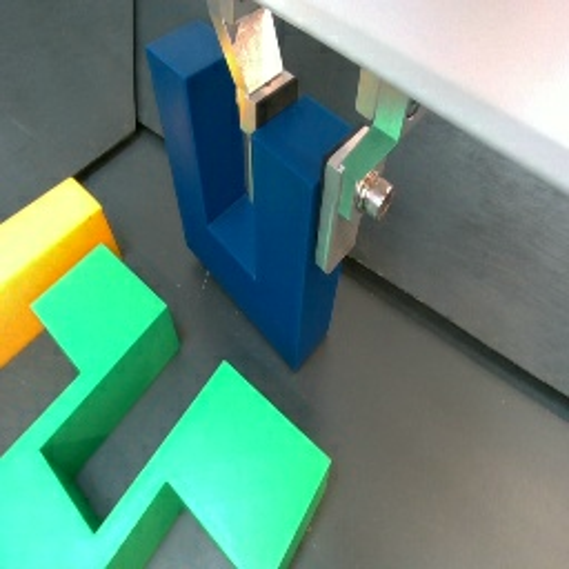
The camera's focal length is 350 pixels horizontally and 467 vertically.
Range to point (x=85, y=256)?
Looks like 0.199 metres.
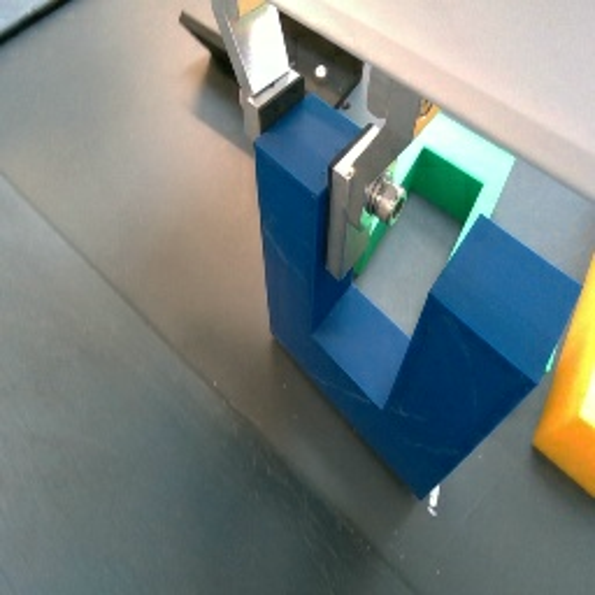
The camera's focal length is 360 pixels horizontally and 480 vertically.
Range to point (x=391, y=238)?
Looks like 0.240 metres.
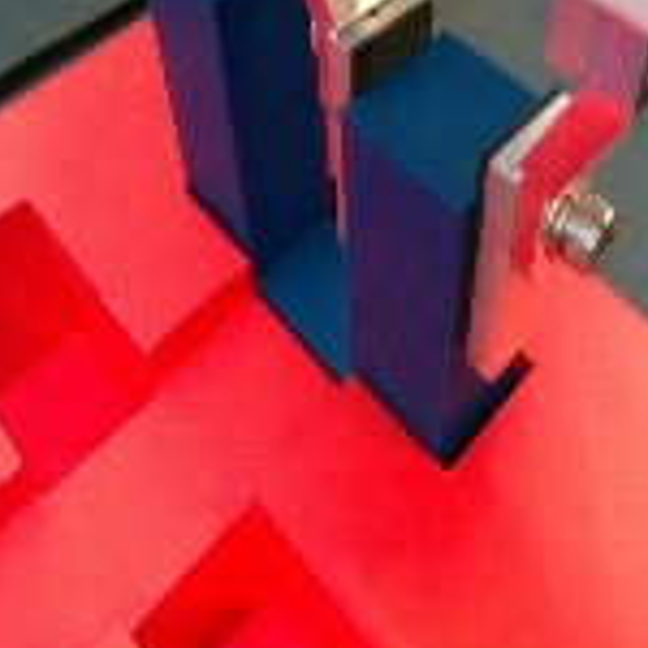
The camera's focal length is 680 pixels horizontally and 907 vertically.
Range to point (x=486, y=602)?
Looks like 0.138 metres.
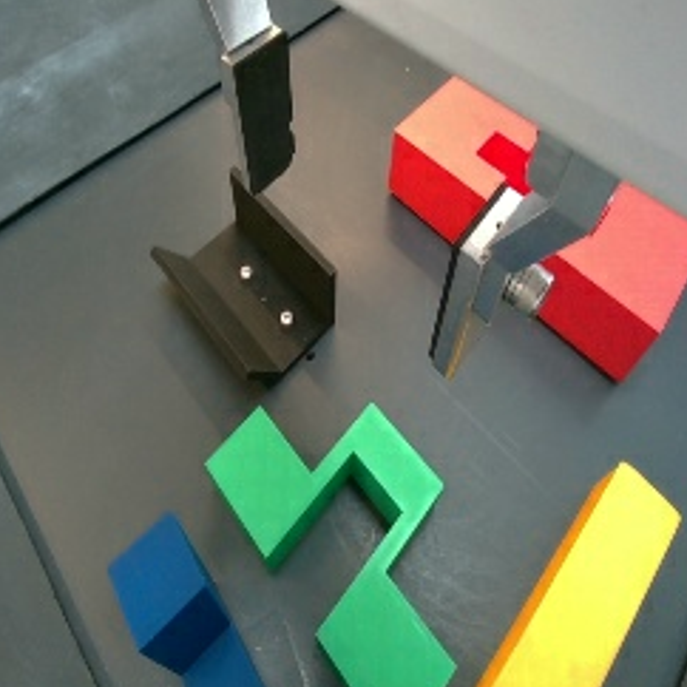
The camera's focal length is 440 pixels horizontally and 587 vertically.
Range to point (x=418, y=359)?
Looks like 0.346 metres.
